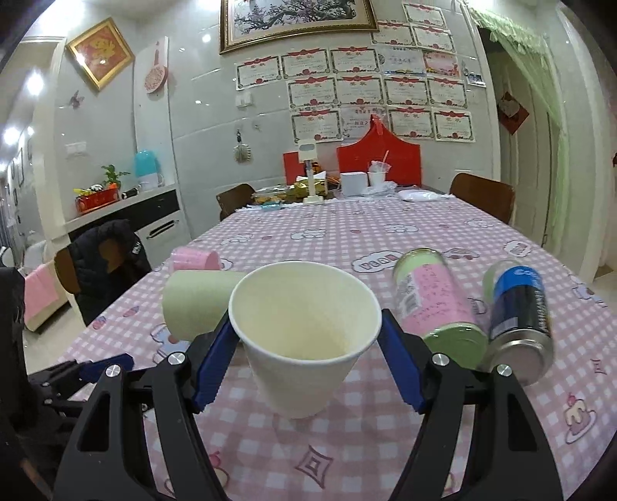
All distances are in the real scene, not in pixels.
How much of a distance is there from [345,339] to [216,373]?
2.98 inches

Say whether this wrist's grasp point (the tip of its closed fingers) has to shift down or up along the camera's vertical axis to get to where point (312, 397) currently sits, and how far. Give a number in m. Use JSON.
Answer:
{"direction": "down", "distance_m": 0.038}

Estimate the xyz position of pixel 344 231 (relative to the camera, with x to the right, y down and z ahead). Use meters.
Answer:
(0.082, -0.043, 0.512)

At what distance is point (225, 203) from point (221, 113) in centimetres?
74.3

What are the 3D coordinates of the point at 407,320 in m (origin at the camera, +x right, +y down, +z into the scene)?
(0.074, 0.051, 0.161)

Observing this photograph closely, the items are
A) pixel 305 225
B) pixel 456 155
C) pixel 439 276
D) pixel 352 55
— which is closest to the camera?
pixel 439 276

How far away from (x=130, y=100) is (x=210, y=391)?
2.010 meters

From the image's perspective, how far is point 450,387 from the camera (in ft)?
0.183

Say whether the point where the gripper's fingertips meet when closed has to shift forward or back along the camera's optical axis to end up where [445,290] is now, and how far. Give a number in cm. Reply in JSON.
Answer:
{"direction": "forward", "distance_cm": 3.2}

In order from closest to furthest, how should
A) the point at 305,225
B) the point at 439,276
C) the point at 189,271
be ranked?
the point at 439,276, the point at 189,271, the point at 305,225

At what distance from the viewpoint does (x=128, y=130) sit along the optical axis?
117.0 centimetres

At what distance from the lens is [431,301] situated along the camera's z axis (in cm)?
15.5

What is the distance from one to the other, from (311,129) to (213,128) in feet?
1.959

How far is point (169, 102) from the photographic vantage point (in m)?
1.174

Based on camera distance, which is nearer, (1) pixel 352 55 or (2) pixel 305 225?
(2) pixel 305 225

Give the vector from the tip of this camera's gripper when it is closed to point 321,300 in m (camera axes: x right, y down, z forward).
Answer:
(0.007, -0.007, 0.011)

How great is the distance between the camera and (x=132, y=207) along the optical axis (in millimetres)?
1015

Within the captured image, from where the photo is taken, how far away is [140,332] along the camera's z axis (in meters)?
0.245

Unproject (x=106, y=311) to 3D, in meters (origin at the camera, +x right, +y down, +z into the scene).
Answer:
(-0.337, 0.101, 0.285)

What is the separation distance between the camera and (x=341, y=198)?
2.710 ft

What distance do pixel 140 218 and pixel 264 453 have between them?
135.4cm

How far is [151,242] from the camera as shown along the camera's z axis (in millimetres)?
1161

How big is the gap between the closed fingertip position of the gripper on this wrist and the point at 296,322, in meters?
0.019

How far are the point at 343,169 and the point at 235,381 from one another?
109.2 centimetres

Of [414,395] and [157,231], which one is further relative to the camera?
[157,231]

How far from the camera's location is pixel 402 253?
0.382m

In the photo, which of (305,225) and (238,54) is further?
(238,54)
